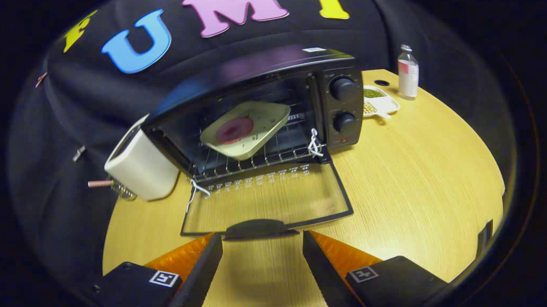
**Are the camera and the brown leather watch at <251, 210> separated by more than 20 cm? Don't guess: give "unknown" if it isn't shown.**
unknown

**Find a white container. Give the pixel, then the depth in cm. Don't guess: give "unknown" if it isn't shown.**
<143, 167>, 29 cm

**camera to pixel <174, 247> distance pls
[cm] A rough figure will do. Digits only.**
25

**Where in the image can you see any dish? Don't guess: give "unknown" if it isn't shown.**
<379, 102>

